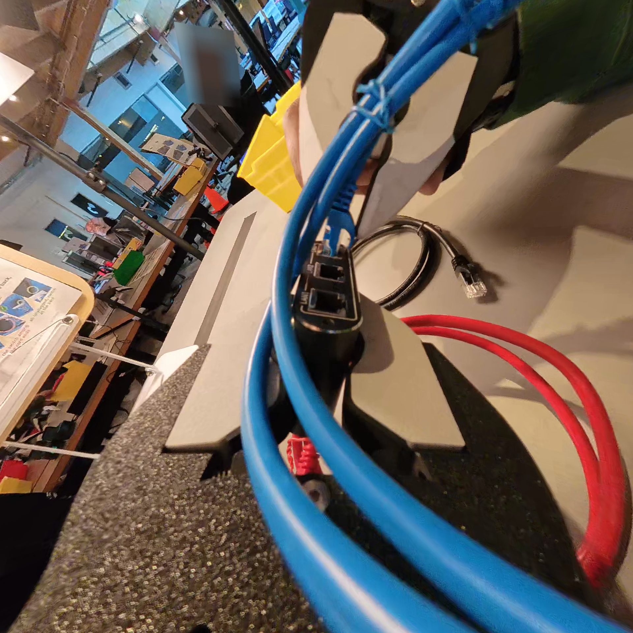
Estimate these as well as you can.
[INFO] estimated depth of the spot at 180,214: 6.7 ft
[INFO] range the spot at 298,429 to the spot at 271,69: 5.4 ft
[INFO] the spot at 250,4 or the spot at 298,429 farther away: the spot at 250,4
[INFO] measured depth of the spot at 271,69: 4.0 ft
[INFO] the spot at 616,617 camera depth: 0.3 ft
